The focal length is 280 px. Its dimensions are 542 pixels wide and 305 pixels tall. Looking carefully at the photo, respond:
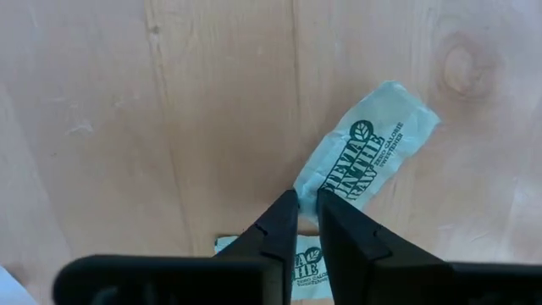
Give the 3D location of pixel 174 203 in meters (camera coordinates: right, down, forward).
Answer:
(-0.036, 0.018, 0.101)

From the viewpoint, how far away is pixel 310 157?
0.097 metres

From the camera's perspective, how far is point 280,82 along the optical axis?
8.9cm

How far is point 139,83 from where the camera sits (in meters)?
0.085

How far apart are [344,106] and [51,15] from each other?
92 millimetres

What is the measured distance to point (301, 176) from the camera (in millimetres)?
99

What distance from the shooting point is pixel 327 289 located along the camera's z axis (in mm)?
114

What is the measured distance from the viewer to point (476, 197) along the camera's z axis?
0.367 feet

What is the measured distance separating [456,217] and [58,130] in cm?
15.3

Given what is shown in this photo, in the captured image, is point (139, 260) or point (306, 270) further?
point (306, 270)

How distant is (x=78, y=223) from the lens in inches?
3.93

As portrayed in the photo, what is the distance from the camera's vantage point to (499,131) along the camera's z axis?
10.3cm

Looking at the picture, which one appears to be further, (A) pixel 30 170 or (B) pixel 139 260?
(A) pixel 30 170

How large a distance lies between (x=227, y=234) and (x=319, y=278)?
42mm

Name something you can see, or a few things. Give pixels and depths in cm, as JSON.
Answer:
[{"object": "light green packet", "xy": [365, 158], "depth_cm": 9.4}]

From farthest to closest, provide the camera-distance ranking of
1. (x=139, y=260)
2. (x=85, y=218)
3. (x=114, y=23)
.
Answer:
(x=85, y=218)
(x=114, y=23)
(x=139, y=260)

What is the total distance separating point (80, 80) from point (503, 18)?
0.136 m

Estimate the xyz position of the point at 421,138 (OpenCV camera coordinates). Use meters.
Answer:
(0.050, -0.006, 0.092)
